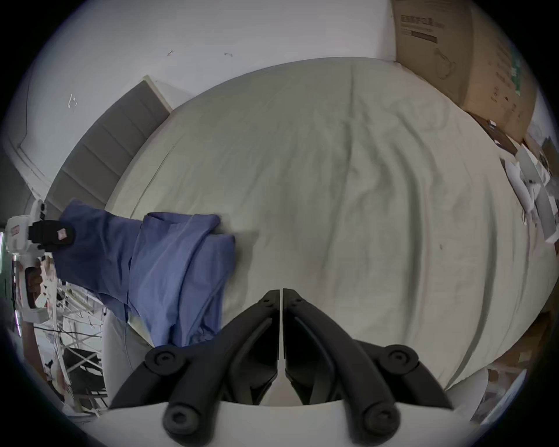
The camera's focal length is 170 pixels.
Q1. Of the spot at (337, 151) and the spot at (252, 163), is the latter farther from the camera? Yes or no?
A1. Yes

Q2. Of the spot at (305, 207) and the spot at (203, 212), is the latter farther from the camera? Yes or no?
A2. Yes

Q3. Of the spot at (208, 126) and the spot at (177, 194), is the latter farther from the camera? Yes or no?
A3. No

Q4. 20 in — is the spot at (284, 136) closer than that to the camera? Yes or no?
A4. Yes

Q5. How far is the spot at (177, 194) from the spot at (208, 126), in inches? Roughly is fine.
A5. 10 in

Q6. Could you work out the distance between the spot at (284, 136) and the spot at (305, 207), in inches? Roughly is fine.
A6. 6 in

